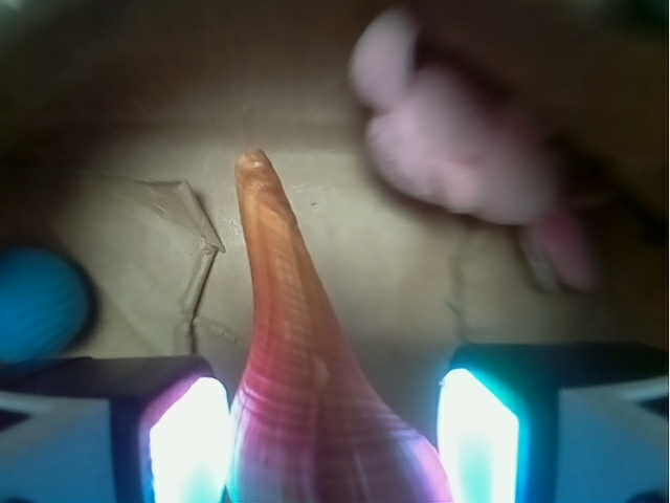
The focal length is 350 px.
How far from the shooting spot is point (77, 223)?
0.414 feet

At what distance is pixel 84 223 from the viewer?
126mm

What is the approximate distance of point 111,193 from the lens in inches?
5.01

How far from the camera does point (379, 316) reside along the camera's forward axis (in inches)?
5.09

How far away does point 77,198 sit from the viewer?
0.126m
